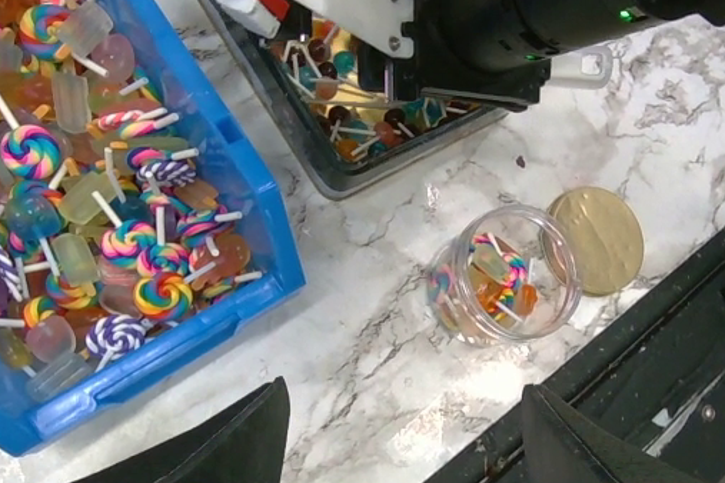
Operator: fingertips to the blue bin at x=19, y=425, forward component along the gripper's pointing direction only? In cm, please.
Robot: 3.7 cm
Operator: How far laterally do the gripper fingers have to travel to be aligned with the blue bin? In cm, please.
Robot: 16.6 cm to the left
